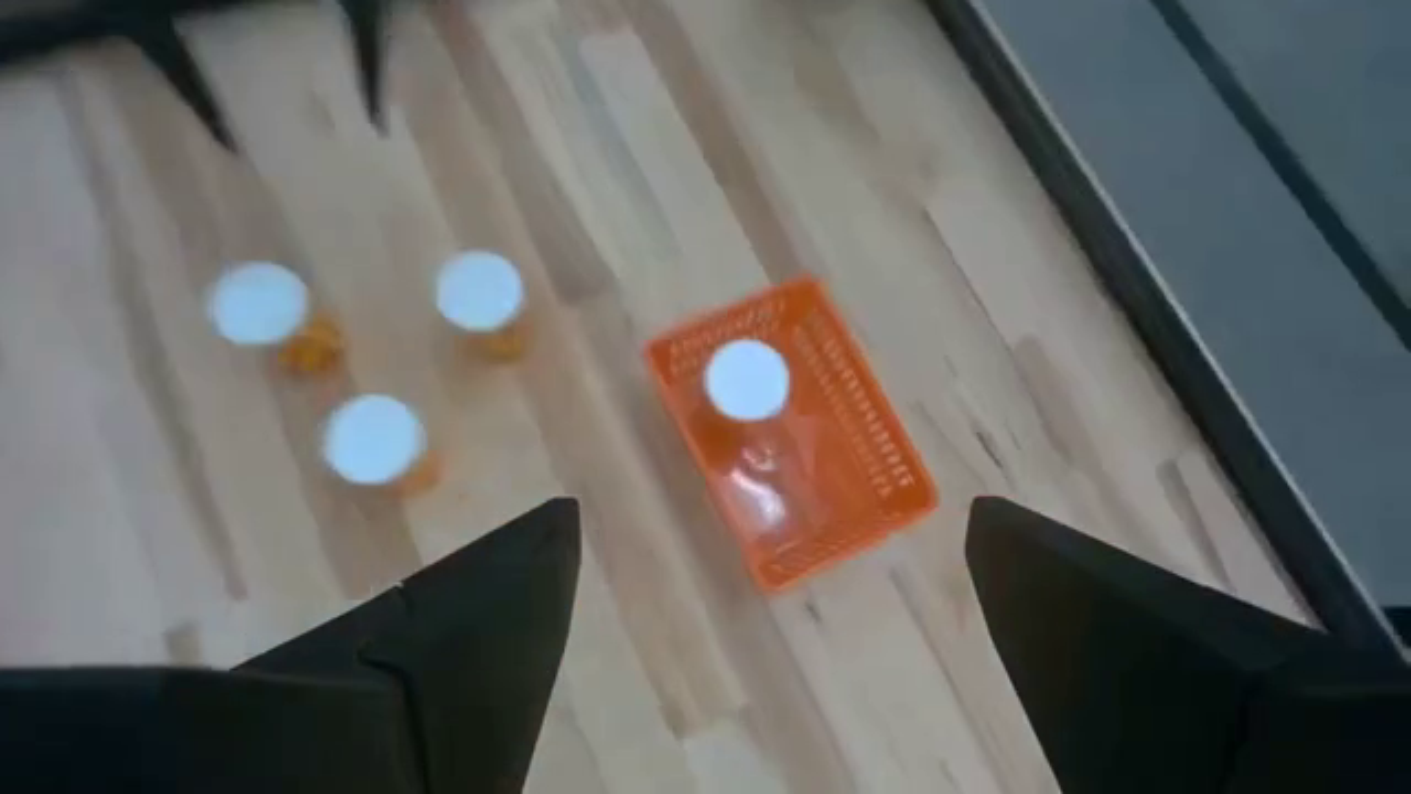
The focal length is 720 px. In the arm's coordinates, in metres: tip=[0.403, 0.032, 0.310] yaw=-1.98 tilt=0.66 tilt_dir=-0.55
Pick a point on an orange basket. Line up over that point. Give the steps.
Orange basket: at (821, 484)
Going straight down, the gripper lands at: (664, 590)
Gap right in the picture ≈ 0.094 m
Gap up in the picture ≈ 0.064 m
Picture right, in the arm's axes = (cos(yaw), sin(yaw)) = (cos(-1.98), sin(-1.98)) = (-0.398, -0.917)
Picture up, in the arm's axes = (-sin(yaw), cos(yaw)) = (0.917, -0.398)
Move = gap right × picture right + gap up × picture up = 0.094 × (-0.398, -0.917) + 0.064 × (0.917, -0.398) = (0.021, -0.112) m
Goal = tip + move = (0.403, 0.032) + (0.021, -0.112) = (0.424, -0.080) m
Distance to move = √(0.021² + (-0.112)²) = 0.114 m
Lined up before moving (within 0.02 m)? 0.114 ≥ 0.02, so no
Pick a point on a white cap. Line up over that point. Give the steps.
White cap: at (746, 371)
Going straight down, the gripper lands at: (664, 590)
Gap right in the picture ≈ 0.038 m
Gap up in the picture ≈ 0.111 m
Picture right, in the arm's axes = (cos(yaw), sin(yaw)) = (cos(-1.98), sin(-1.98)) = (-0.398, -0.917)
Picture up, in the arm's axes = (-sin(yaw), cos(yaw)) = (0.917, -0.398)
Move = gap right × picture right + gap up × picture up = 0.038 × (-0.398, -0.917) + 0.111 × (0.917, -0.398) = (0.087, -0.079) m
Goal = tip + move = (0.403, 0.032) + (0.087, -0.079) = (0.490, -0.047) m
Distance to move = √(0.087² + (-0.079)²) = 0.118 m
Lined up before moving (within 0.02 m)? 0.118 ≥ 0.02, so no
